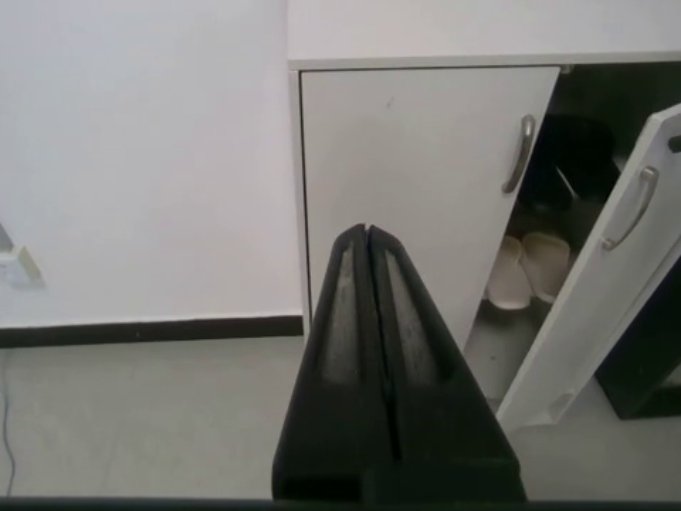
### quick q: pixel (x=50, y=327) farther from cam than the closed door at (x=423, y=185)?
Yes

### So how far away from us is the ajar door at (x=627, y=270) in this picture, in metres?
That's 0.625 m.

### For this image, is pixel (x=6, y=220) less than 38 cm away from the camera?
No

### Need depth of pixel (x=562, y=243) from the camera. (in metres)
0.876 m.

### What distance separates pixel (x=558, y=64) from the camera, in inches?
I'd say 18.2 in.

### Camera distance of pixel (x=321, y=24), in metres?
Around 0.469 m.

